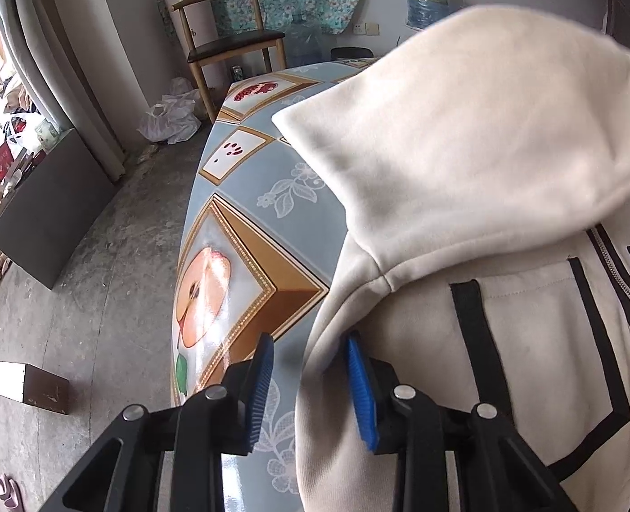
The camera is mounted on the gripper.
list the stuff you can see A cream garment, a patterned tabletop, gripper jaws, a wooden chair, plastic bags, a curtain, a brown box and a concrete floor.
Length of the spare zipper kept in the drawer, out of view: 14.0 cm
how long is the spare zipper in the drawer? The spare zipper is 14.0 cm long.
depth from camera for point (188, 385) 13.8 centimetres.
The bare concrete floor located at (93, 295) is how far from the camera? 71.6 centimetres.
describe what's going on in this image A two-jawed black gripper with blue inner pads is at the edge of a cream garment with black trim, laid on a table with a fruit-patterned cover in a room with a concrete floor.
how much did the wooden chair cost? Can't tell from a photo.
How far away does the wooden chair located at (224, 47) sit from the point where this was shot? 82.5 centimetres.
